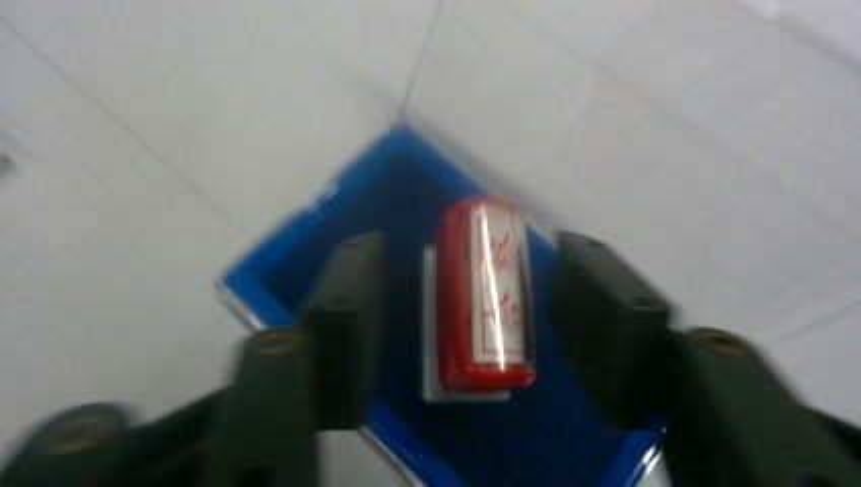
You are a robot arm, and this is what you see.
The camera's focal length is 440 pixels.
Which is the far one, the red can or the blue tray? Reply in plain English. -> The blue tray is deeper.
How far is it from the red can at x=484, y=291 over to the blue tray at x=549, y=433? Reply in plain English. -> 55 mm or so.
